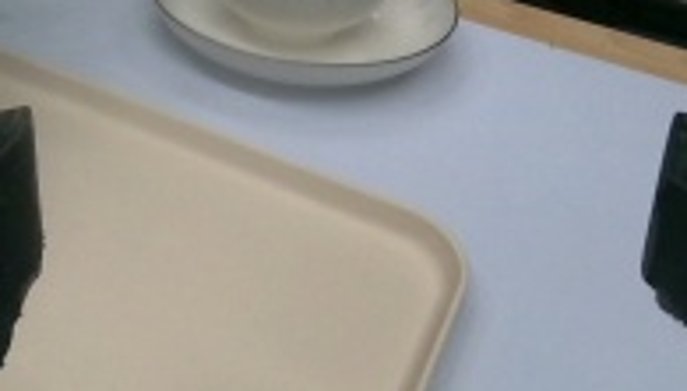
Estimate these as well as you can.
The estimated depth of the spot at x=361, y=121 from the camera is 39.9 centimeters.
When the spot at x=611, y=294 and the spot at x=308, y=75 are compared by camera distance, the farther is the spot at x=308, y=75.
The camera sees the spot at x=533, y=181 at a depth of 38.2 centimeters.
